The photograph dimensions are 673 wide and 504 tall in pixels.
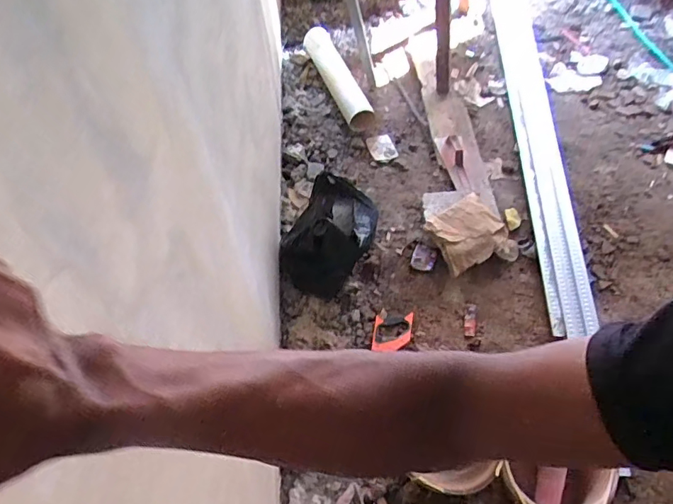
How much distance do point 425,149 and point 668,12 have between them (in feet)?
3.61

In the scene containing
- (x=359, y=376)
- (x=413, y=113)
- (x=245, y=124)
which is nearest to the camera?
(x=359, y=376)

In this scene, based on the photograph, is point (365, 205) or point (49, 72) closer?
point (49, 72)

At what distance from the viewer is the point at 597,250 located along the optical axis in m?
1.65

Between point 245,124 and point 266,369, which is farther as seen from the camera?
point 245,124

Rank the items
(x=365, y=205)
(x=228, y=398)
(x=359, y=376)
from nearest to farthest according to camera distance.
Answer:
1. (x=228, y=398)
2. (x=359, y=376)
3. (x=365, y=205)

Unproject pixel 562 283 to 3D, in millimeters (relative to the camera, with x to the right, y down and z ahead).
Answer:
(698, 98, 1565)

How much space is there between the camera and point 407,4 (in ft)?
7.00

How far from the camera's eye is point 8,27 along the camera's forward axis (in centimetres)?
36.6

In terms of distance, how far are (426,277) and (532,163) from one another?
575 millimetres

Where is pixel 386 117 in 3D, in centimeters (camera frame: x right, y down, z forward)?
(20.4, -55.0, 206.2)

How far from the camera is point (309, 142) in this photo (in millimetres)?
1995

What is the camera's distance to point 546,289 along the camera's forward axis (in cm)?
166.5

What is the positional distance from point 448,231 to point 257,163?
2.222 feet

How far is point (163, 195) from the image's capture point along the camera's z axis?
0.65m

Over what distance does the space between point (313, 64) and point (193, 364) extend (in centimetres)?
219.9

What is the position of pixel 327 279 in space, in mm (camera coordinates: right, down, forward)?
(-28, 88, 1595)

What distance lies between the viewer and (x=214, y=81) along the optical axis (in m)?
1.02

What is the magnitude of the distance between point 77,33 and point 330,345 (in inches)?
46.03

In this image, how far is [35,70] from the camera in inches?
15.53

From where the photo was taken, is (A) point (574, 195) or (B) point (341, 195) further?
(A) point (574, 195)

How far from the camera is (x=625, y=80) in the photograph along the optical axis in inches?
75.50

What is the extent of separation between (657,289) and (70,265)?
1677 millimetres
